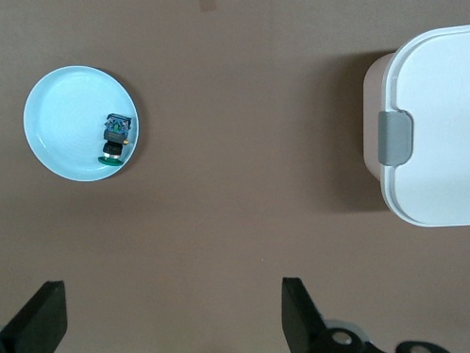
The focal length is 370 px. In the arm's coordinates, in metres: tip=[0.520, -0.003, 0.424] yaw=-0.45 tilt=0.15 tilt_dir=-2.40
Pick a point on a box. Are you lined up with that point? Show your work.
Box: pixel (451, 106)
Going straight down, the gripper lands at: (207, 126)
Gap right in the picture ≈ 0.280 m
Gap up in the picture ≈ 0.046 m
Picture right, in the arm's axes = (cos(yaw), sin(yaw)) = (cos(-0.45), sin(-0.45)) = (0.900, -0.435)
Picture up, in the arm's axes = (-sin(yaw), cos(yaw)) = (0.435, 0.900)
Move = gap right · picture right + gap up · picture up = 0.280 · (0.900, -0.435) + 0.046 · (0.435, 0.900) = (0.272, -0.080) m
Target = tip + move = (0.520, -0.003) + (0.272, -0.080) = (0.792, -0.083) m
Length of the move = √(0.272² + (-0.080)²) = 0.284 m
Lined up (within 0.02 m)? 0.284 ≥ 0.02, so no
